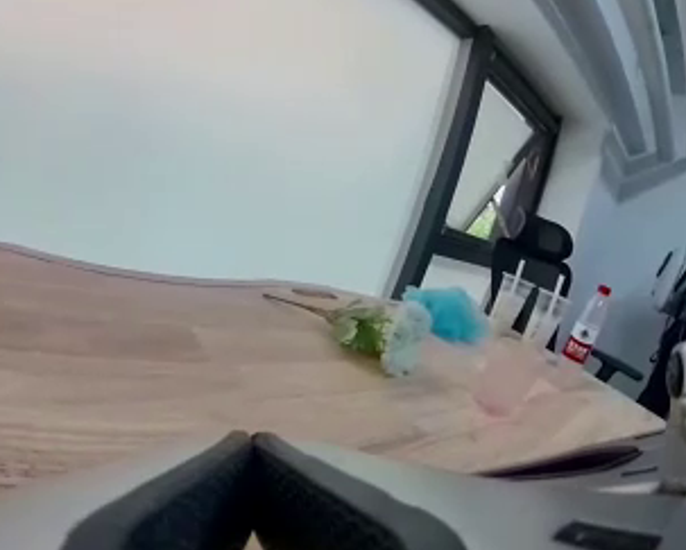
Query: what depth is the spot at pixel 370,166 at
Use a full sentence.
Result: The spot at pixel 370,166 sits 1190 millimetres from the camera.
Query: How far from the camera would you say the spot at pixel 150,492 is? Use a full sentence.
Result: The spot at pixel 150,492 lies at roughly 63 millimetres from the camera.
Query: need distance the spot at pixel 376,480 to the cup located at 503,374
Use a full sentence.
Result: The estimated distance from the cup located at 503,374 to the spot at pixel 376,480 is 455 millimetres.
